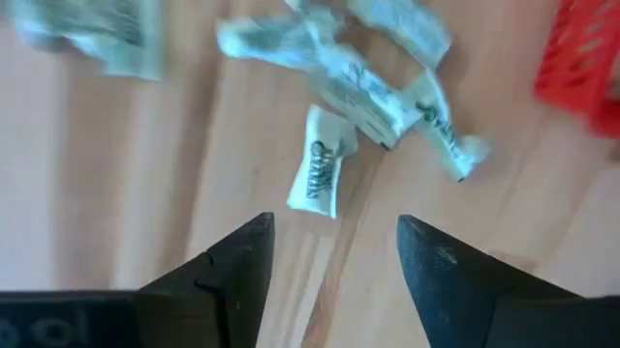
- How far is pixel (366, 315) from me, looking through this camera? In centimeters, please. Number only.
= 20.8
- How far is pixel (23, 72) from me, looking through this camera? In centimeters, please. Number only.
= 17.5
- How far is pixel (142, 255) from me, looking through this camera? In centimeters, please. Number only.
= 20.2
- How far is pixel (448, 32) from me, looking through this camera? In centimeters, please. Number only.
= 16.2
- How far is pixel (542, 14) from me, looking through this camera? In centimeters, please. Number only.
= 15.9
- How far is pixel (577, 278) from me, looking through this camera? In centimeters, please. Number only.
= 19.6
